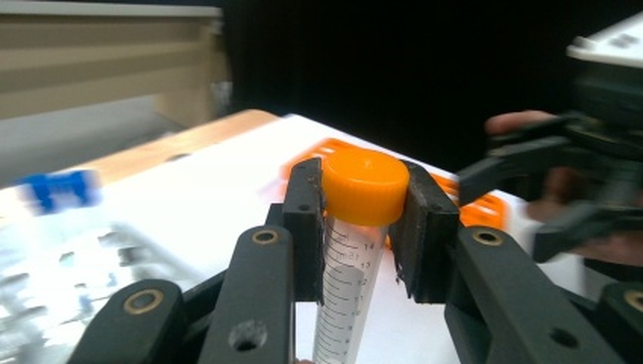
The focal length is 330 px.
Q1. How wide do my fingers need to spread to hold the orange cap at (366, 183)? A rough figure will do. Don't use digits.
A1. twenty-four millimetres

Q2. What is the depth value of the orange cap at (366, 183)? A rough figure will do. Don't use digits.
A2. eighty-nine millimetres

